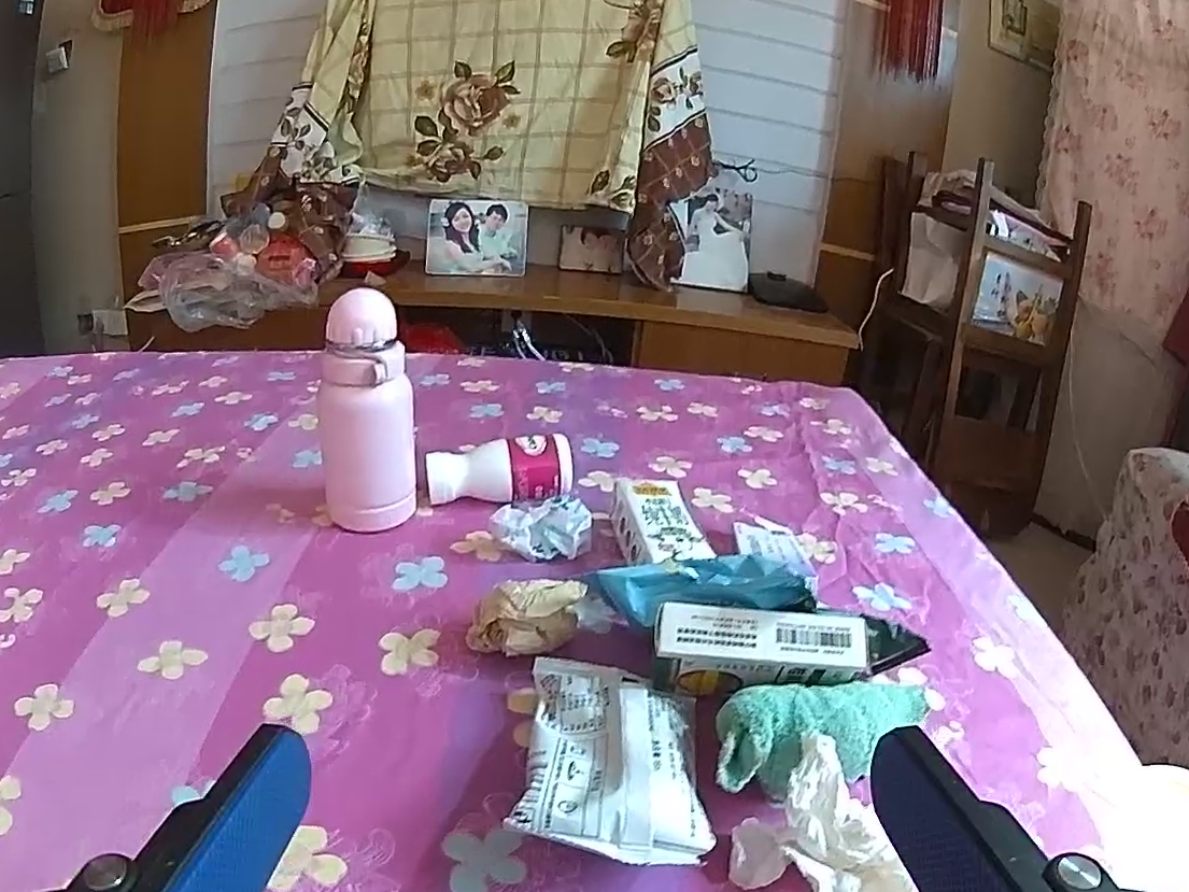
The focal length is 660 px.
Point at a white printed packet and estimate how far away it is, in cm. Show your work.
Pixel: (610, 773)
Opposite edges: (528, 749), (694, 780)
Size in pixels = sqrt((694 - 528)^2 + (780 - 749)^2) = 169 px
Actual size: about 7.1 cm
Depth = focal length * actual size / size in pixels = 660 * 7.1 / 169 = 27.7 cm
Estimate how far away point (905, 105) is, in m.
1.41
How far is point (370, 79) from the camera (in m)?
1.28
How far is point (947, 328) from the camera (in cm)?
132.1
